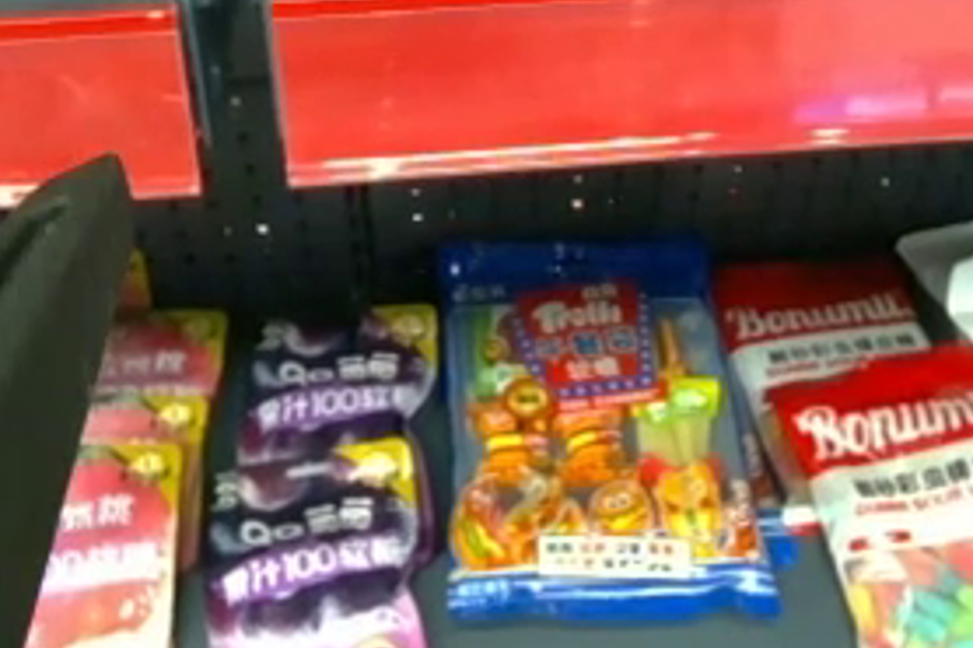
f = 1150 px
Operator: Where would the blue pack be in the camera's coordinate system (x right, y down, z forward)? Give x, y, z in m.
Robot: 0.051, 0.128, 0.577
